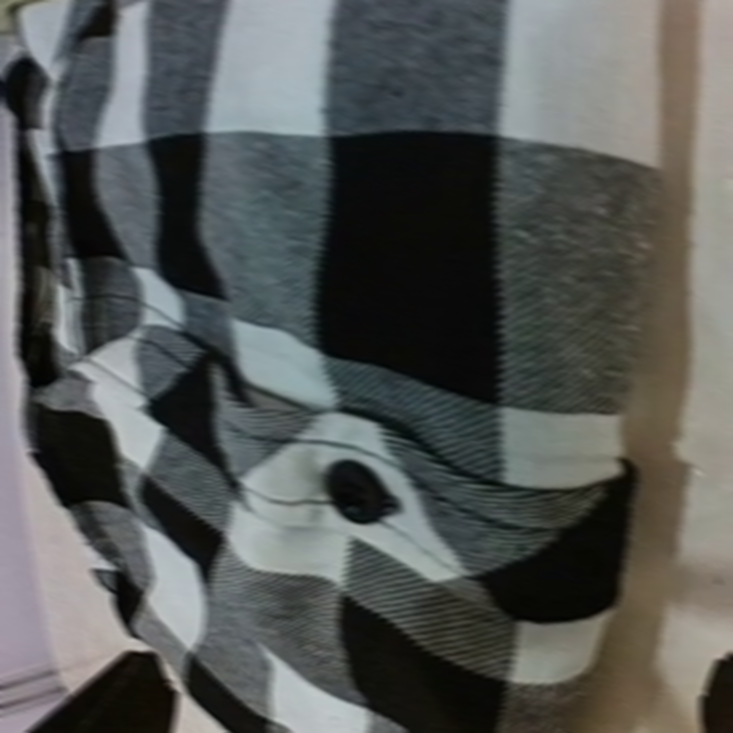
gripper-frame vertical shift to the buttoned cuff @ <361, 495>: 7 mm up.
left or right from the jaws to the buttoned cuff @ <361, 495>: Left.
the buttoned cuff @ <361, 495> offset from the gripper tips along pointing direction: 41 mm.
